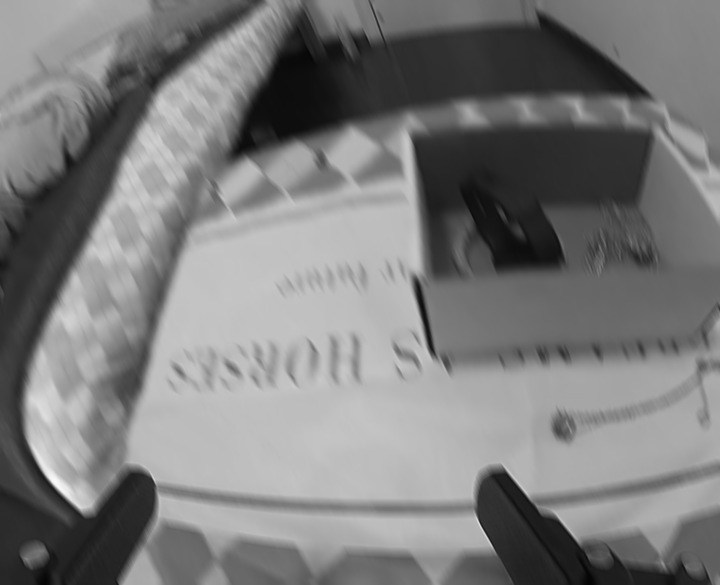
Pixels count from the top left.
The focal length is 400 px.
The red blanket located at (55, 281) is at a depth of 32.2 cm.
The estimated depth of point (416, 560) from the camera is 15.2 cm.
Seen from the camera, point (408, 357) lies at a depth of 22.0 cm.
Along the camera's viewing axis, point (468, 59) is 141.5 cm out.
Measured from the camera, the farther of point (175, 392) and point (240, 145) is point (240, 145).
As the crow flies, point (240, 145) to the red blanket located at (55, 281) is 120.3 cm.
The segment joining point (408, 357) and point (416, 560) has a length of 11.0 cm.
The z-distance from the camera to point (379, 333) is 23.4 cm.
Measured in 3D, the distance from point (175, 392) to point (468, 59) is 169.4 cm.
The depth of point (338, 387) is 21.9 cm.
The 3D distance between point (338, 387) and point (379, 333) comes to 4.1 cm.
